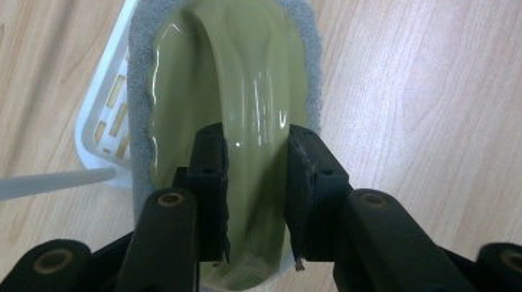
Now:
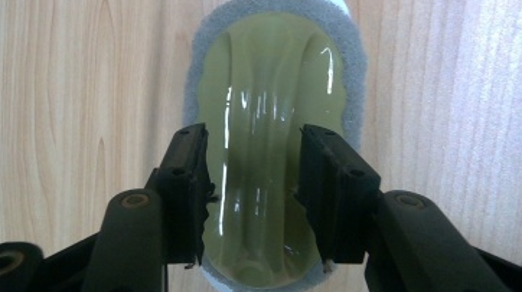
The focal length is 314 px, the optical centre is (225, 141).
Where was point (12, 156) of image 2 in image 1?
out of view
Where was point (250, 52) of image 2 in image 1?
moved
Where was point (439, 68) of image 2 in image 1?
hidden
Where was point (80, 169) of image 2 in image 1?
out of view
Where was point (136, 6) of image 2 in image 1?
out of view
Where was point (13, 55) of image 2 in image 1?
out of view
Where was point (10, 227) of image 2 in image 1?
out of view
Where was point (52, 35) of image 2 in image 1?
out of view
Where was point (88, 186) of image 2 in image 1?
out of view
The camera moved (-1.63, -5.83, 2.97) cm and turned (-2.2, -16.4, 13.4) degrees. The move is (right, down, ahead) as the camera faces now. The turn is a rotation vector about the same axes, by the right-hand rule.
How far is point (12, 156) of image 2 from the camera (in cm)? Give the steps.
Match in image 1: out of view, so can't triangulate
Depth by eye ~ 26.0 cm
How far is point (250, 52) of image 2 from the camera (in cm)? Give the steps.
Match in image 1: it moved, so can't triangulate
Depth by eye ~ 11.3 cm
